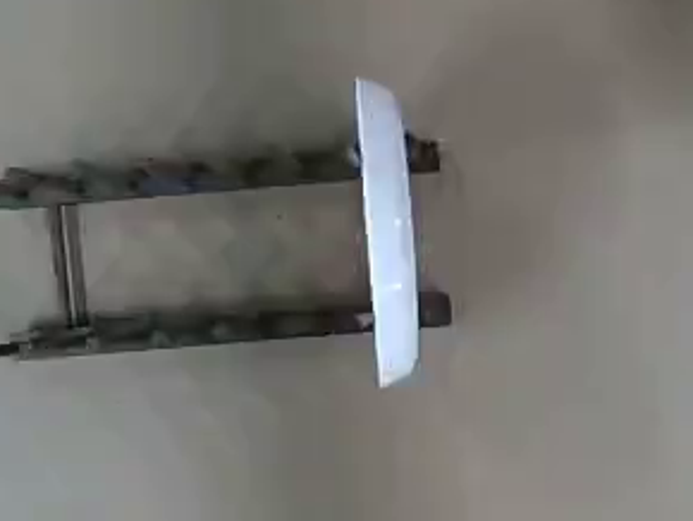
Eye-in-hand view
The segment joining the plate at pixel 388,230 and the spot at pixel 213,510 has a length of 293 millimetres.
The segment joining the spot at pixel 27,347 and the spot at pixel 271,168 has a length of 212 millimetres.
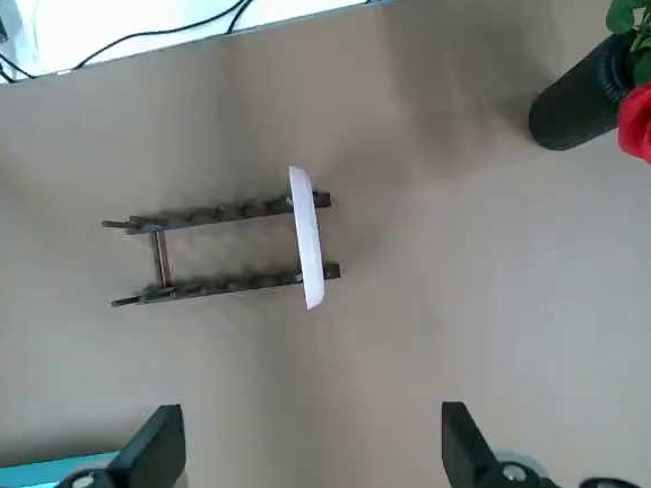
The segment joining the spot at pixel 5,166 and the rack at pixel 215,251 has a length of 355 millimetres.
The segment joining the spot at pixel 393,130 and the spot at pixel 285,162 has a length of 170 millimetres.
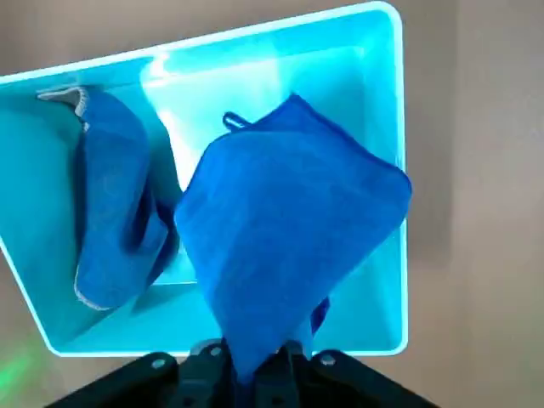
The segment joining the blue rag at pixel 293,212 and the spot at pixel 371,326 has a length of 176 millimetres.
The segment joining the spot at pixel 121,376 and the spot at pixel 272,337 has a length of 48 millimetres.
